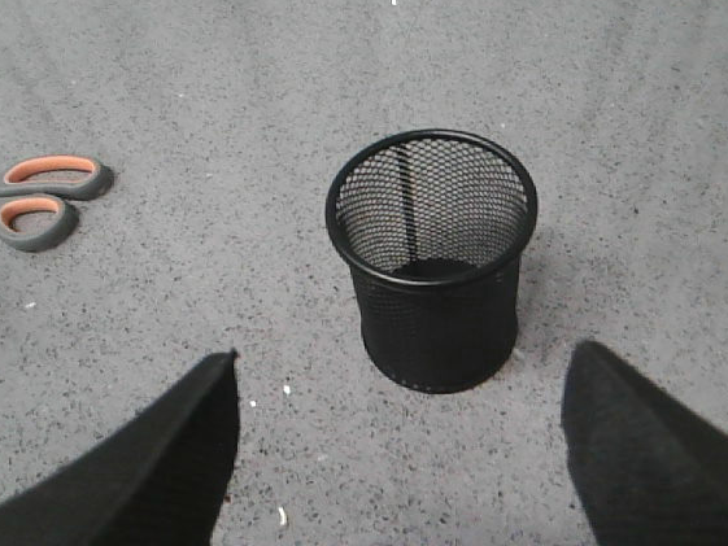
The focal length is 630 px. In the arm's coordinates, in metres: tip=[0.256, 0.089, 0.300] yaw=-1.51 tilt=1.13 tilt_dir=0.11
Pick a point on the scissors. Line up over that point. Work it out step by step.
Scissors: at (12, 196)
Where the gripper would land: below the image
Error right in the image ≈ -0.273 m
Error up in the image ≈ 0.253 m
Image right, in the arm's axes = (cos(yaw), sin(yaw)) = (cos(-1.51), sin(-1.51)) = (0.061, -0.998)
Image up, in the arm's axes = (-sin(yaw), cos(yaw)) = (0.998, 0.061)
Move = error right · image right + error up · image up = -0.273 · (0.061, -0.998) + 0.253 · (0.998, 0.061) = (0.236, 0.288) m
Goal = tip + move = (0.256, 0.089) + (0.236, 0.288) = (0.492, 0.377) m
Distance to move = √(0.236² + 0.288²) = 0.372 m
Lined up to begin with (within 0.02 m)? 0.372 ≥ 0.02, so no
